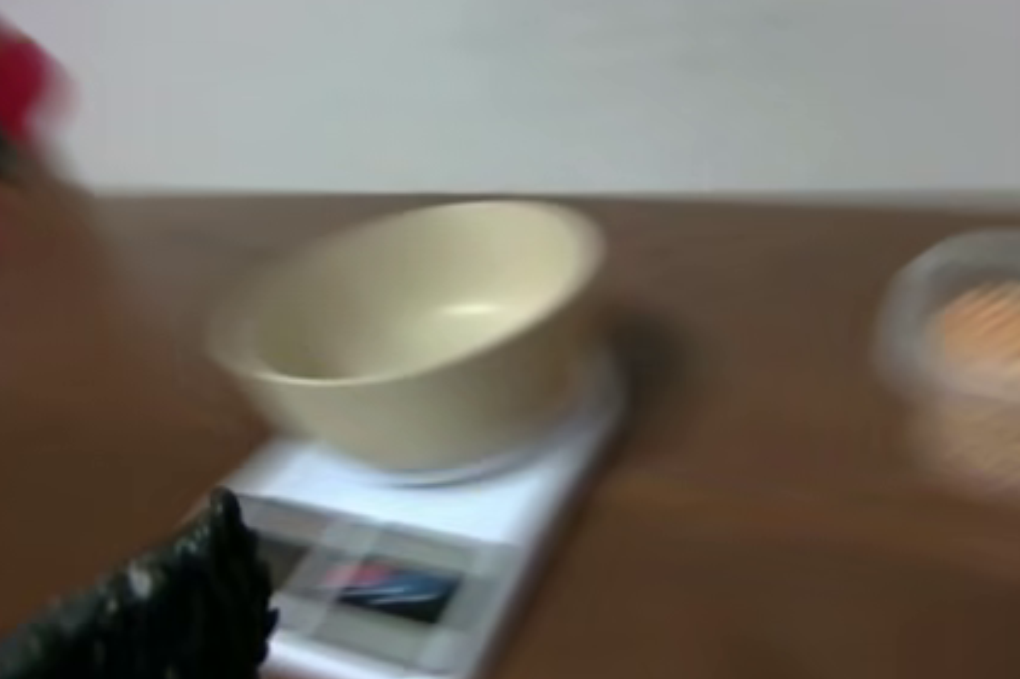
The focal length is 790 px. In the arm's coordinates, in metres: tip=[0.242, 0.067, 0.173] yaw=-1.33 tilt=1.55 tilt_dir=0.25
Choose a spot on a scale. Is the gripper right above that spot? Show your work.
Scale: at (407, 552)
Going straight down, the gripper lands: below the picture
Gap right in the picture ~ -0.116 m
Gap up in the picture ~ 0.173 m
Picture right, in the arm's axes = (cos(yaw), sin(yaw)) = (cos(-1.33), sin(-1.33)) = (0.238, -0.971)
Picture up, in the arm's axes = (-sin(yaw), cos(yaw)) = (0.971, 0.238)
Move = gap right * picture right + gap up * picture up = -0.116 * (0.238, -0.971) + 0.173 * (0.971, 0.238) = (0.140, 0.154) m
New position = tip + move = (0.242, 0.067) + (0.140, 0.154) = (0.382, 0.221) m
Distance to move = sqrt(0.140**2 + 0.154**2) = 0.208 m
Lined up (within 0.02 m)? 0.208 >= 0.02, so no
